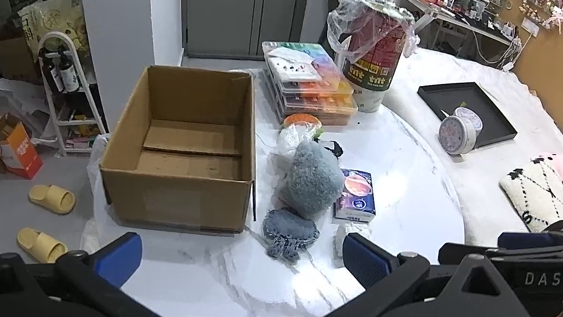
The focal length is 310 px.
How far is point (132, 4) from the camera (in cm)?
90.3
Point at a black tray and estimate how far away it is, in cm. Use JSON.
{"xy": [440, 97], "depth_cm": 111.2}
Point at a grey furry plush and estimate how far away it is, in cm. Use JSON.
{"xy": [314, 178], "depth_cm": 34.1}
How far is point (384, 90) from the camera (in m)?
0.531
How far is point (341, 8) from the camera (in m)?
0.488
